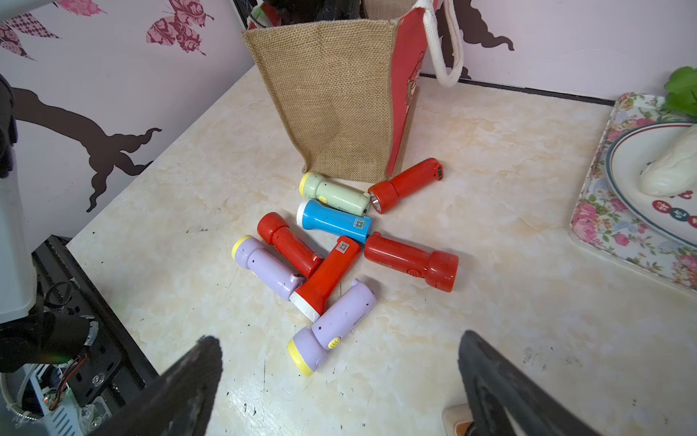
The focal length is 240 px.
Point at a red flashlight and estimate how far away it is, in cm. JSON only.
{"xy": [434, 267], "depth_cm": 30.8}
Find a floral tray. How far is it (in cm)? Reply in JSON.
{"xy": [606, 227], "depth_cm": 32.2}
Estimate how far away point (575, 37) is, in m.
0.424
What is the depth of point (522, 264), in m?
0.325
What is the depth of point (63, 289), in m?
0.464
